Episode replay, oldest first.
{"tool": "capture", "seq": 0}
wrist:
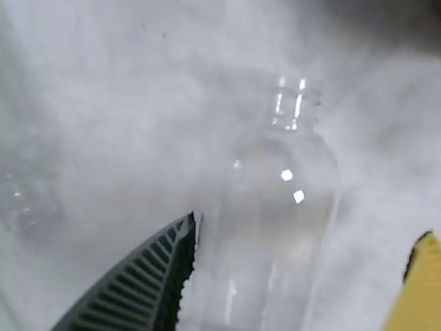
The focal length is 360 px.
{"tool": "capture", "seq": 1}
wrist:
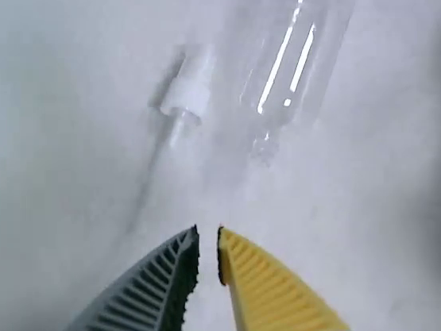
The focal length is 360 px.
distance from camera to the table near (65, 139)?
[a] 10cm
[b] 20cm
[b]
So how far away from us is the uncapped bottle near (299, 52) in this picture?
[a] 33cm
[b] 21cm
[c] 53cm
[b]
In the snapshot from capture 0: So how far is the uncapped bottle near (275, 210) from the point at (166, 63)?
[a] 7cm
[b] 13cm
[a]
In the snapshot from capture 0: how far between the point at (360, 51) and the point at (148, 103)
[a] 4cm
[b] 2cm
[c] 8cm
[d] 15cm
[c]
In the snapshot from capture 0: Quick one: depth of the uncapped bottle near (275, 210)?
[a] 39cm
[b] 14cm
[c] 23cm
[b]
